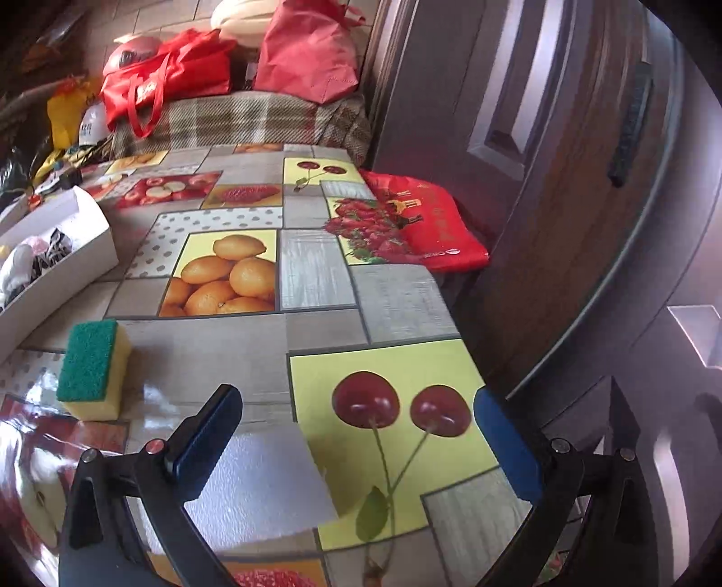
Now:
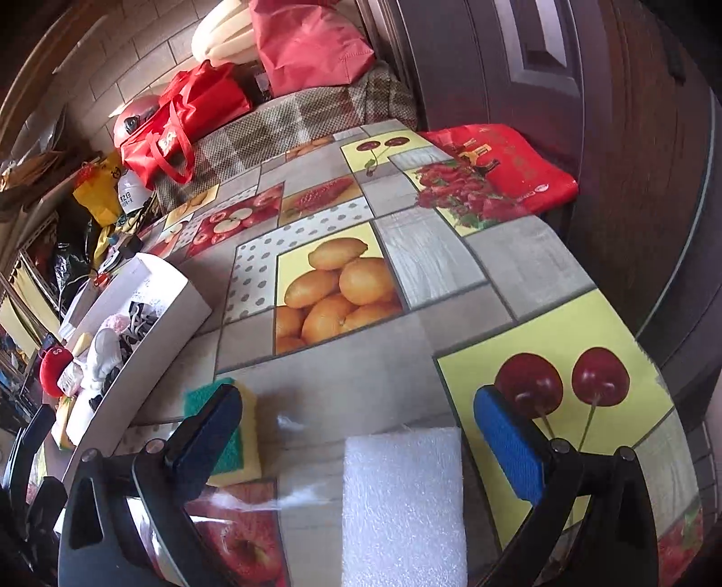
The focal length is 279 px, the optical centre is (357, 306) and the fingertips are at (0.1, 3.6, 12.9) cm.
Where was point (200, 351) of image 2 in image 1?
[96, 296]
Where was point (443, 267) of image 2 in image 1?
[322, 284]
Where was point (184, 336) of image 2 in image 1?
[88, 277]
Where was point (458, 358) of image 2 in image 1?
[309, 360]
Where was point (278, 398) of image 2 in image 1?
[149, 354]
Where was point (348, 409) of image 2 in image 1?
[204, 379]
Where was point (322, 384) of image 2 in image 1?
[189, 351]
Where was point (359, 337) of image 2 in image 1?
[231, 321]
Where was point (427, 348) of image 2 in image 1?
[284, 346]
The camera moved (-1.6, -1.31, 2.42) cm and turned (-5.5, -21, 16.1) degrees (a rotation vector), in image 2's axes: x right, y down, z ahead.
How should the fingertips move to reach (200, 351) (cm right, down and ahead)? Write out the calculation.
Match in image 1: (96, 296)
Lens distortion: too large to triangulate
Depth ≈ 21.6 cm
Right of the camera ≈ -13.9 cm
Down from the camera ≈ 3.9 cm
From the fingertips = (right, down, depth) − fingertips = (-13.9, 3.9, 21.6) − (0.1, 3.6, 12.9) = (-14.0, 0.3, 8.7) cm
Would closing now pinch that exact spot? no
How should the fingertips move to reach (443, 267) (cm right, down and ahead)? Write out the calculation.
Match in image 1: (322, 284)
Lens distortion: too large to triangulate
Depth ≈ 19.1 cm
Right of the camera ≈ 6.1 cm
Down from the camera ≈ -2.8 cm
From the fingertips = (right, down, depth) − fingertips = (6.1, -2.8, 19.1) − (0.1, 3.6, 12.9) = (6.0, -6.4, 6.2) cm
Would closing now pinch that exact spot? no
